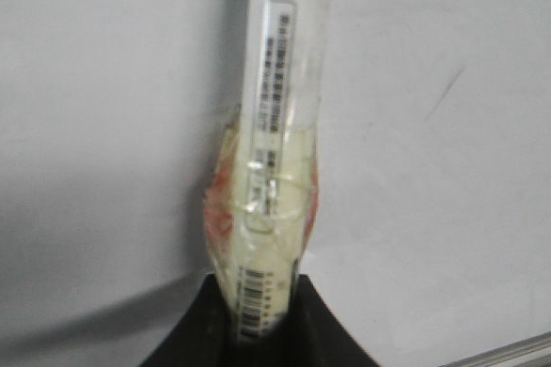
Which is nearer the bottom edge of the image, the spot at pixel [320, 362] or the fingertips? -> the spot at pixel [320, 362]
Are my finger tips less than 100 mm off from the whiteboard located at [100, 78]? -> yes
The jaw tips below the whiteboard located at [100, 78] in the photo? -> yes
